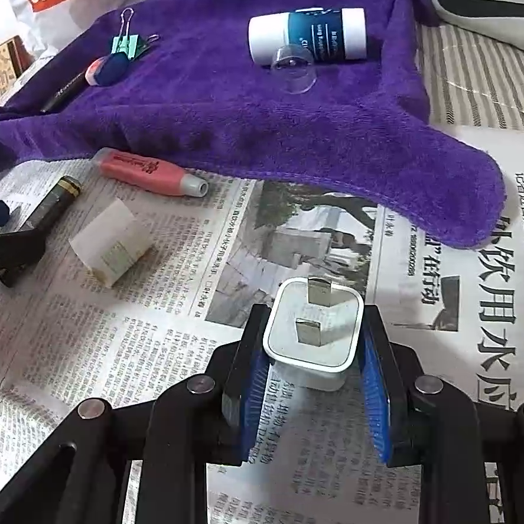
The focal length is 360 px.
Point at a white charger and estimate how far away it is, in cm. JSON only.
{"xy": [312, 337], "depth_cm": 9.6}
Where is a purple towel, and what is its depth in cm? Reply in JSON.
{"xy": [194, 104], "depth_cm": 16.0}
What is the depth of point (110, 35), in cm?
31.4
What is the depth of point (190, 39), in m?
0.288
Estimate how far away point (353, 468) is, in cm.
9.5
